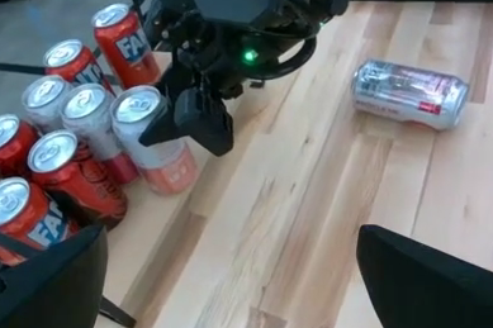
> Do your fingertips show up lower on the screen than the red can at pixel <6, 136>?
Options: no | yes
yes
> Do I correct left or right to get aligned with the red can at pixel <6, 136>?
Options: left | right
left
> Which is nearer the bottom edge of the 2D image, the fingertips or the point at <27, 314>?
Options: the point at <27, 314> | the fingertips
the point at <27, 314>
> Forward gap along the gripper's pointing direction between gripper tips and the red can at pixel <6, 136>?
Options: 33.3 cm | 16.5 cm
33.3 cm
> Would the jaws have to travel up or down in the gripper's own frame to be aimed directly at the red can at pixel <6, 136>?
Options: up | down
down
